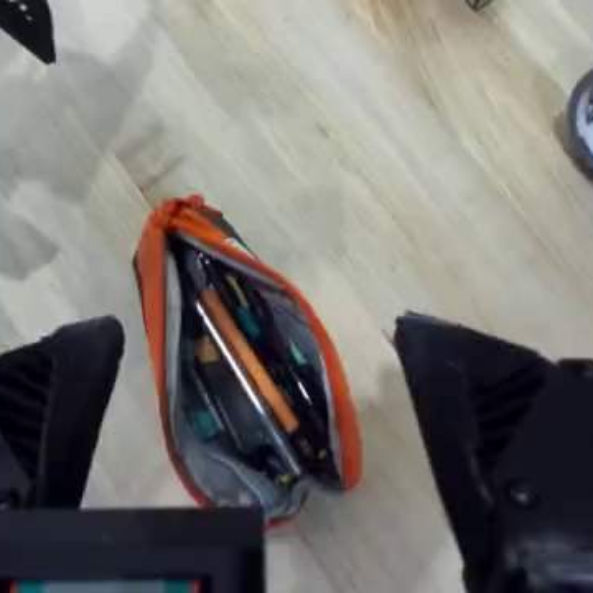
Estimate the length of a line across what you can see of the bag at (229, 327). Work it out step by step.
Actual size: about 21.6 cm
Edges: (190, 198), (287, 518)
Size in pixels = sqrt((287 - 190)^2 + (518 - 198)^2) = 334 px
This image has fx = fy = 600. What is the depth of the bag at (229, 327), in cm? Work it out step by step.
Distance = focal length * actual size / size in pixels = 600 * 21.6 / 334 = 38.8 cm
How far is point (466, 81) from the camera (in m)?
0.48
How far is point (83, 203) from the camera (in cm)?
47.4
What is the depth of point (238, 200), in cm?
46.9
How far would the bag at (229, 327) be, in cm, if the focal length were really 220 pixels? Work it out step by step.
Distance = focal length * actual size / size in pixels = 220 * 21.6 / 334 = 14.2 cm
